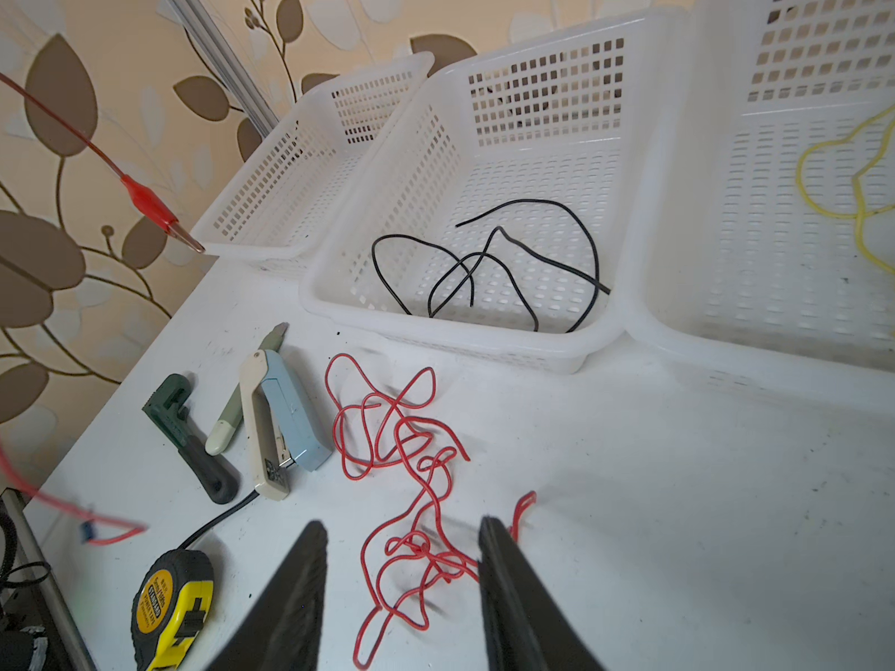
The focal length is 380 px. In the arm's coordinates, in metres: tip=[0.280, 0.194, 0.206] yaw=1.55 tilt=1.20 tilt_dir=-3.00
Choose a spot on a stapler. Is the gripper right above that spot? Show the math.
Stapler: at (286, 434)
Spot straight below the gripper: (525, 611)
Offset right in the image ≈ -0.184 m
Offset up in the image ≈ 0.130 m
Image right, in the arm's axes = (cos(yaw), sin(yaw)) = (cos(1.55), sin(1.55)) = (0.021, 1.000)
Image up, in the arm's axes = (-sin(yaw), cos(yaw)) = (-1.000, 0.021)
Move = offset right × image right + offset up × image up = -0.184 × (0.021, 1.000) + 0.130 × (-1.000, 0.021) = (-0.134, -0.181) m
Goal = tip + move = (0.280, 0.194) + (-0.134, -0.181) = (0.146, 0.013) m
Length of the move = √((-0.134)² + (-0.181)²) = 0.225 m
Lined up (within 0.02 m)? 0.225 ≥ 0.02, so no
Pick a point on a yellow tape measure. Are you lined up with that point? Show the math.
Yellow tape measure: at (170, 606)
Spot straight below the gripper: (525, 611)
Offset right in the image ≈ -0.271 m
Offset up in the image ≈ 0.012 m
Image right, in the arm's axes = (cos(yaw), sin(yaw)) = (cos(1.55), sin(1.55)) = (0.021, 1.000)
Image up, in the arm's axes = (-sin(yaw), cos(yaw)) = (-1.000, 0.021)
Move = offset right × image right + offset up × image up = -0.271 × (0.021, 1.000) + 0.012 × (-1.000, 0.021) = (-0.018, -0.271) m
Goal = tip + move = (0.280, 0.194) + (-0.018, -0.271) = (0.262, -0.077) m
Length of the move = √((-0.018)² + (-0.271)²) = 0.272 m
Lined up (within 0.02 m)? 0.272 ≥ 0.02, so no
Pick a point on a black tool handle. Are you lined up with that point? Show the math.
Black tool handle: at (218, 483)
Spot straight below the gripper: (525, 611)
Offset right in the image ≈ -0.282 m
Offset up in the image ≈ 0.111 m
Image right, in the arm's axes = (cos(yaw), sin(yaw)) = (cos(1.55), sin(1.55)) = (0.021, 1.000)
Image up, in the arm's axes = (-sin(yaw), cos(yaw)) = (-1.000, 0.021)
Move = offset right × image right + offset up × image up = -0.282 × (0.021, 1.000) + 0.111 × (-1.000, 0.021) = (-0.117, -0.280) m
Goal = tip + move = (0.280, 0.194) + (-0.117, -0.280) = (0.163, -0.086) m
Length of the move = √((-0.117)² + (-0.280)²) = 0.303 m
Lined up (within 0.02 m)? 0.303 ≥ 0.02, so no
